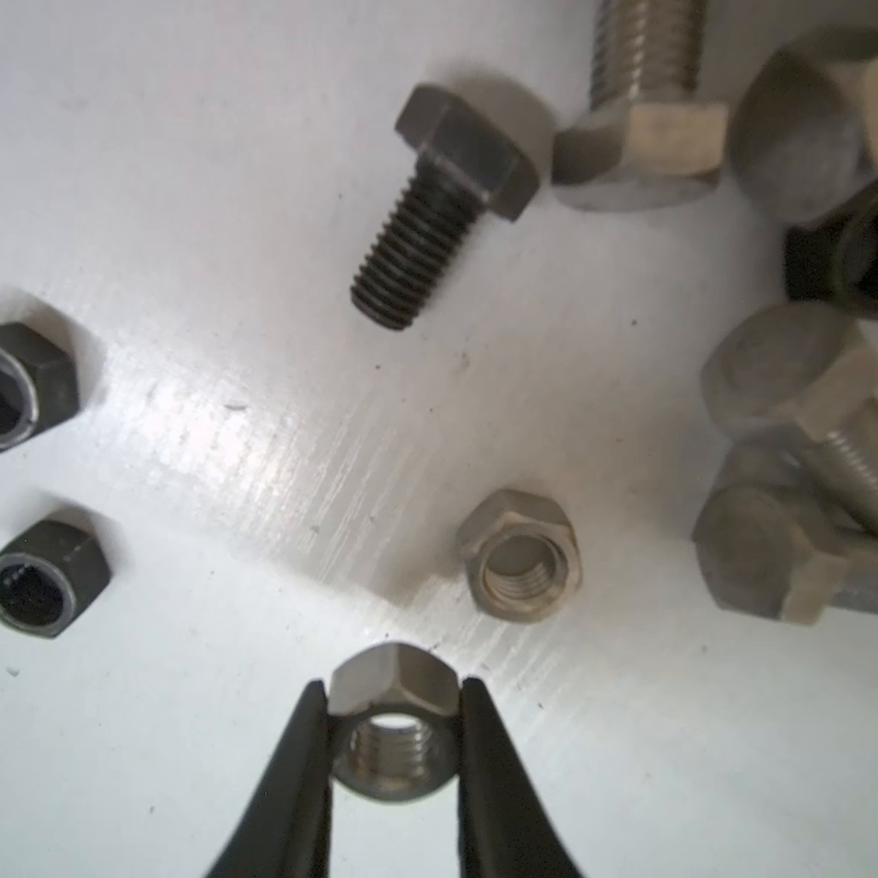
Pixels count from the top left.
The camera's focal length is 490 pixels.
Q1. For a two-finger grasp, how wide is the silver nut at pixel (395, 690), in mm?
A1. 21

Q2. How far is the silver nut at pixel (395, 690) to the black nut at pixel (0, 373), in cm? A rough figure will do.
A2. 9

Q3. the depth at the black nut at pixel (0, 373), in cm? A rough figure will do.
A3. 10

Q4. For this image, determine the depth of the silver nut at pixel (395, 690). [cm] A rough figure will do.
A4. 8

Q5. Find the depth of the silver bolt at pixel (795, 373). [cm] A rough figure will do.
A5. 8

